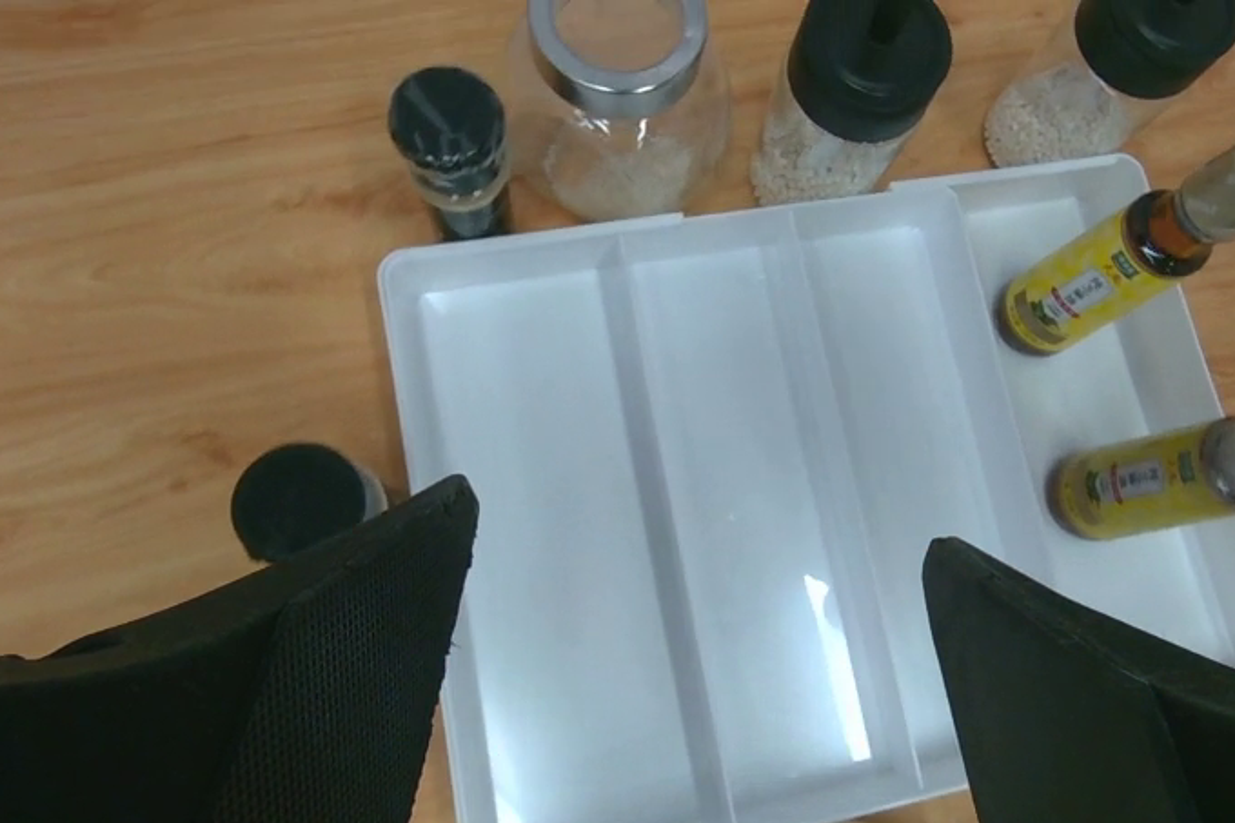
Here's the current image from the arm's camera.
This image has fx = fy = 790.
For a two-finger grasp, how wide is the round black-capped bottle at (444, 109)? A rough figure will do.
Roughly 4 cm
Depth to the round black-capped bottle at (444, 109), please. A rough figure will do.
Roughly 28 cm
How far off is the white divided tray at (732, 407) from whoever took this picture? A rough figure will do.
Roughly 38 cm
